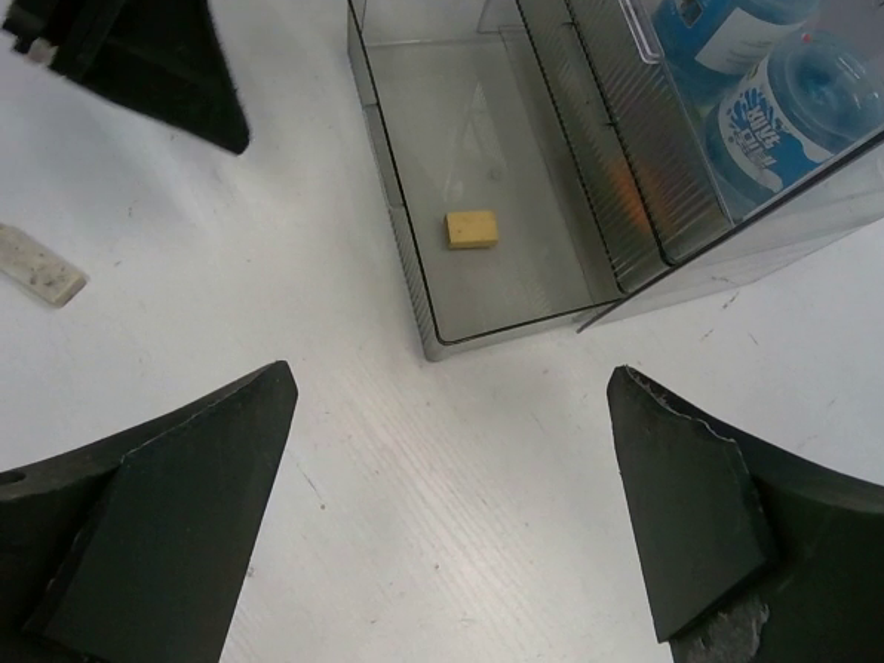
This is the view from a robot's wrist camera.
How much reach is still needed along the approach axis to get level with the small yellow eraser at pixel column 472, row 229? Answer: The fingertips would come level with the small yellow eraser at pixel column 472, row 229 after a forward move of 200 millimetres.
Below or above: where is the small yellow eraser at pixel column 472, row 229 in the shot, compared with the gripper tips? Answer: In the shot, the small yellow eraser at pixel column 472, row 229 is above the gripper tips.
